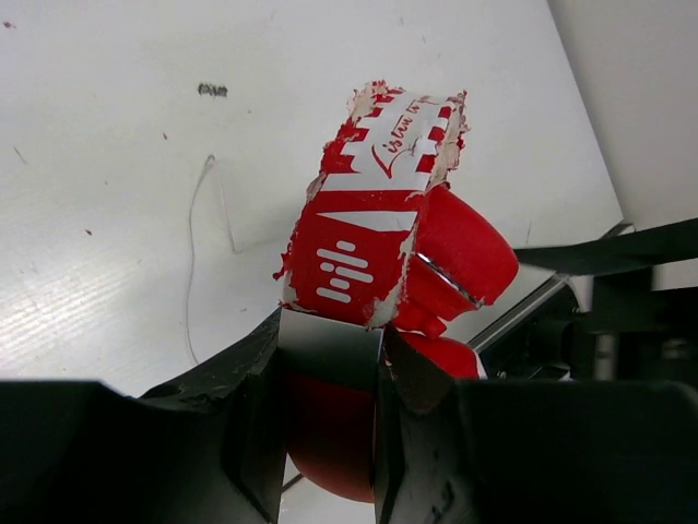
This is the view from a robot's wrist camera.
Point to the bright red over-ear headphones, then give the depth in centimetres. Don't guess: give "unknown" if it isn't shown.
x=383, y=239, 9 centimetres
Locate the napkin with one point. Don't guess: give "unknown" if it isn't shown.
unknown
